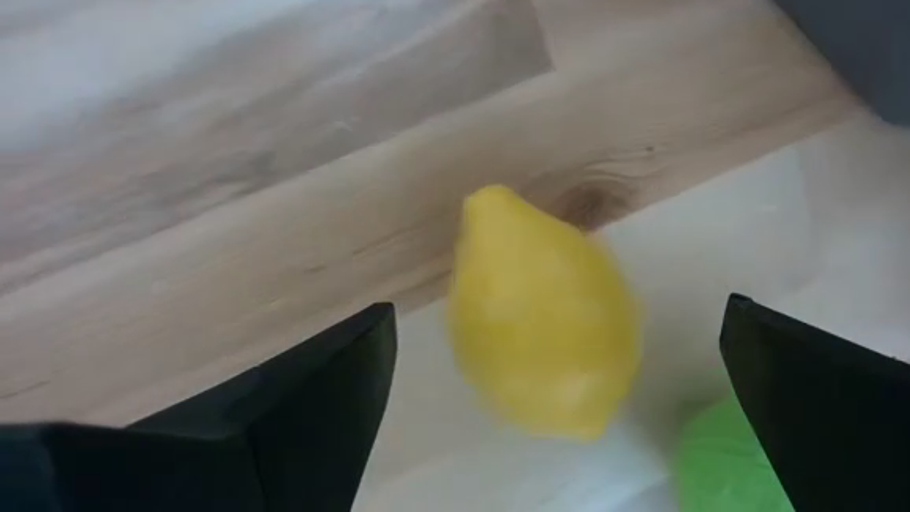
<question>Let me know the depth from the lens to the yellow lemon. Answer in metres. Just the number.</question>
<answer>0.104</answer>
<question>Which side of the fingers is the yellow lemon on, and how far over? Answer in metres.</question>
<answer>0.003 to the left</answer>
